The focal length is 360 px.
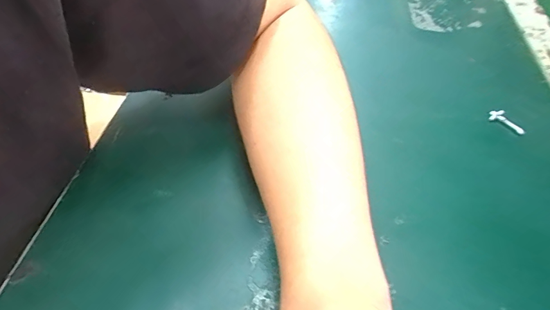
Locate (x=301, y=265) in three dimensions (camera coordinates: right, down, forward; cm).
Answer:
(1.3, 5.3, 17.5)

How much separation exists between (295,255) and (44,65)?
0.16 metres

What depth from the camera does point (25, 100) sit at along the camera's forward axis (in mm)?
192

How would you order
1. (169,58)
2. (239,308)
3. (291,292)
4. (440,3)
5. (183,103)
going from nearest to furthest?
(291,292)
(239,308)
(169,58)
(183,103)
(440,3)

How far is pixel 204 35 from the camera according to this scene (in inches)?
8.90

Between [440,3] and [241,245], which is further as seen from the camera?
[440,3]

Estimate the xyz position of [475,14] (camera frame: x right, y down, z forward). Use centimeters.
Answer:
(25.6, -17.9, 46.4)

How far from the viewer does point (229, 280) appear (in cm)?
21.9

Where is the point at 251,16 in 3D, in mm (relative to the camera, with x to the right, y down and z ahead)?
(-16, -93, 245)

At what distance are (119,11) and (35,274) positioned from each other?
0.16 meters

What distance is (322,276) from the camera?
176mm

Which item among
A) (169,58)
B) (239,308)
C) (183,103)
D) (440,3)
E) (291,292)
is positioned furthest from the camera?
(440,3)

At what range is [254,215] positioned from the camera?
0.813 ft

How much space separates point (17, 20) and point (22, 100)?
1.75 inches

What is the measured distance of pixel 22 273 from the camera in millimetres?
215

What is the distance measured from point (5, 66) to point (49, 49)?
0.070 feet

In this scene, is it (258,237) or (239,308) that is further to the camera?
(258,237)

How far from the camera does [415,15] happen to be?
1.466 ft

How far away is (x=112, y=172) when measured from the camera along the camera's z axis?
26.6cm

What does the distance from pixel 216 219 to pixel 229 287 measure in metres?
0.05

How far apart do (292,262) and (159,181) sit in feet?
0.42

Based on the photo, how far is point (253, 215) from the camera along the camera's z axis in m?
0.25

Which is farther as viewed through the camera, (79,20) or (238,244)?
(238,244)
